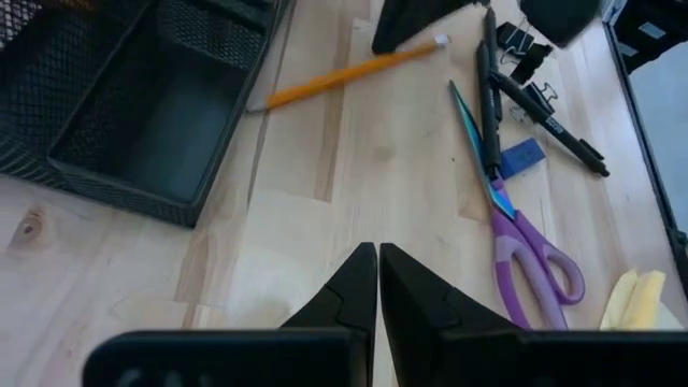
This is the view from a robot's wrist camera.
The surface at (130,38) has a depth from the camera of 0.164 metres.
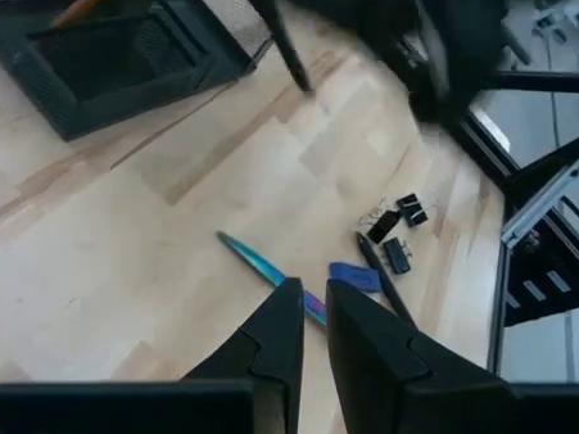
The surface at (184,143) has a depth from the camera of 0.312 metres.
